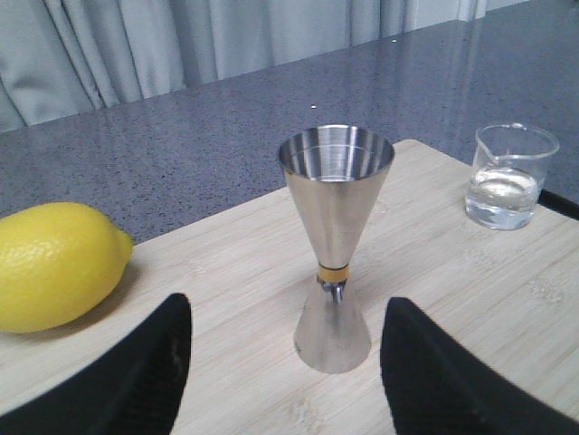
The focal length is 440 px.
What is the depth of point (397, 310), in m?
0.105
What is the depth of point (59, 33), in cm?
50.5
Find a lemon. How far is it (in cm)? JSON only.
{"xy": [65, 256], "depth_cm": 23.1}
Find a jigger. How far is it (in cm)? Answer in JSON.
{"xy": [335, 165], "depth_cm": 19.6}
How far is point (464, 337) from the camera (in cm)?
24.1
